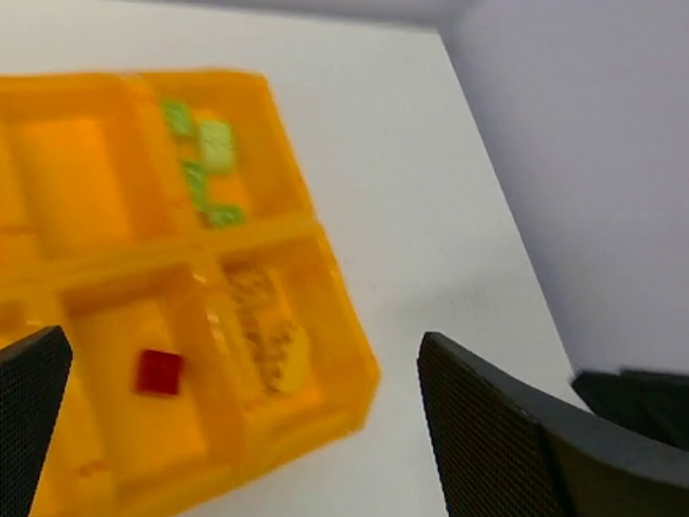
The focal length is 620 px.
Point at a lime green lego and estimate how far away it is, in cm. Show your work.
Location: (215, 132)
Opposite edges: (217, 120), (217, 173)
Size in the image = 173 − 120 = 53 px
True size ≈ 5.0 cm
Depth = focal length × true size ÷ size in the image = 620 × 5.0 ÷ 53 = 58.5 cm
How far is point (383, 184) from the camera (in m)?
0.685
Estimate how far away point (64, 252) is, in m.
0.482
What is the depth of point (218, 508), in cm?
48.1
